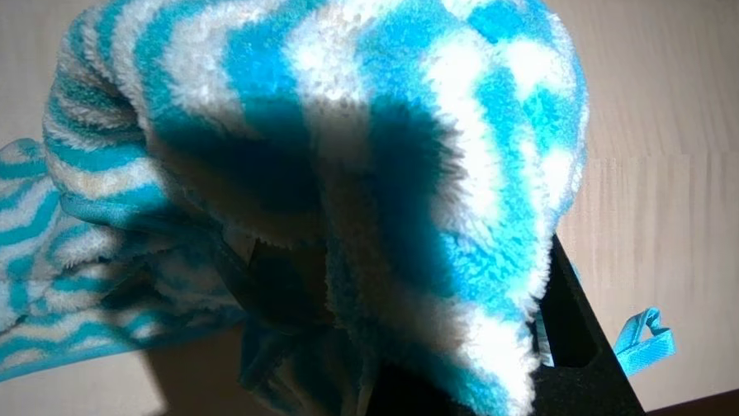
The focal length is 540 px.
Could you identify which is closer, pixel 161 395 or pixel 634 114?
pixel 161 395

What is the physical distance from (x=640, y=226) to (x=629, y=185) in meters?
0.035

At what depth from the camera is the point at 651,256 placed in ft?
1.374

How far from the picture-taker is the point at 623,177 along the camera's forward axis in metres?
0.416

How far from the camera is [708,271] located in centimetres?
43.4

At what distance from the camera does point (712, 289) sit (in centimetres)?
43.4

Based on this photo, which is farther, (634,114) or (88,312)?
(634,114)

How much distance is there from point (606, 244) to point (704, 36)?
0.707ft

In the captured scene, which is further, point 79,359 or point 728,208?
point 728,208

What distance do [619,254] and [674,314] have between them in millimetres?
77

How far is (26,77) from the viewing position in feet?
1.063

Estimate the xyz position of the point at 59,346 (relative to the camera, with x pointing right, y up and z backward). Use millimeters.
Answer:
(-166, -75, -306)

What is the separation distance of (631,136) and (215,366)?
1.165 ft

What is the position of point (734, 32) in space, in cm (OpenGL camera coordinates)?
(33.3, 16.1, -45.6)

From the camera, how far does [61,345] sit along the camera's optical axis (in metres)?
0.306

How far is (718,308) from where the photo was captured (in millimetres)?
435

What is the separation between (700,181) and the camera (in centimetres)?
43.6

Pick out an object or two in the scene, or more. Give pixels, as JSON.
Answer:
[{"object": "cloth", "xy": [364, 134]}]
